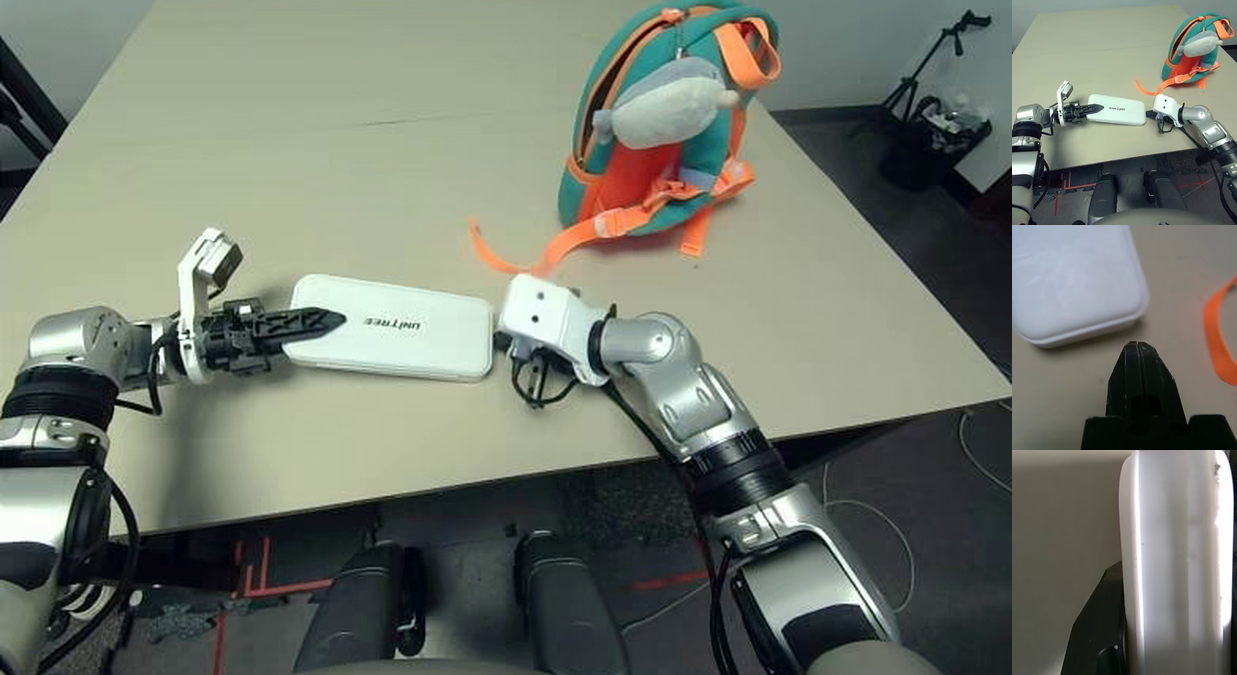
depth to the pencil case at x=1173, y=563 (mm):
82
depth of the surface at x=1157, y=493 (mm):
81
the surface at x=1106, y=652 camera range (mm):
78
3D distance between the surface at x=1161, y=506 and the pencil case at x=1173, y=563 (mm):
15
